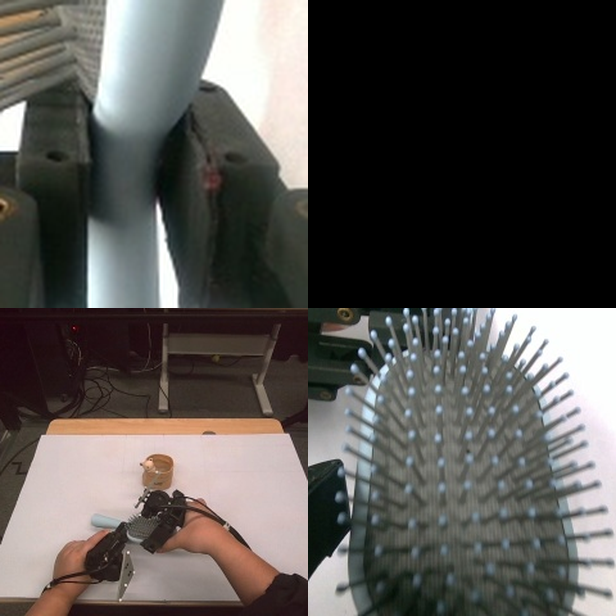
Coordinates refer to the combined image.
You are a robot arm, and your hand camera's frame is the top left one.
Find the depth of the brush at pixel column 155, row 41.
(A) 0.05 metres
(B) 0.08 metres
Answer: B
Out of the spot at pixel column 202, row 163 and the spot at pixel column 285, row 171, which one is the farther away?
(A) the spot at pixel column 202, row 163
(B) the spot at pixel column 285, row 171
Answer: B
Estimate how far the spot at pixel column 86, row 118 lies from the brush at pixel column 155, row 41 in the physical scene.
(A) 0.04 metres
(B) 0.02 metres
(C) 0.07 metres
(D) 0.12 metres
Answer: B
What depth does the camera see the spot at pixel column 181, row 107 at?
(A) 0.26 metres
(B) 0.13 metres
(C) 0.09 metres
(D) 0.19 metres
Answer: C
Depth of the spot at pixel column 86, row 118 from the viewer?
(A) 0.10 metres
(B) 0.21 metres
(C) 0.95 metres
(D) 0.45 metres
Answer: A
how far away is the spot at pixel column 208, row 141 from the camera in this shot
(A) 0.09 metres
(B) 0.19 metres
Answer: A
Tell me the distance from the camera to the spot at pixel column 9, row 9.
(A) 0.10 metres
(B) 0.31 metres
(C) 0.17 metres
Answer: A
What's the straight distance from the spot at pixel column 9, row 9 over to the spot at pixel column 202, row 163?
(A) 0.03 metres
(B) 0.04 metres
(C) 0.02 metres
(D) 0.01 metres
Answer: B
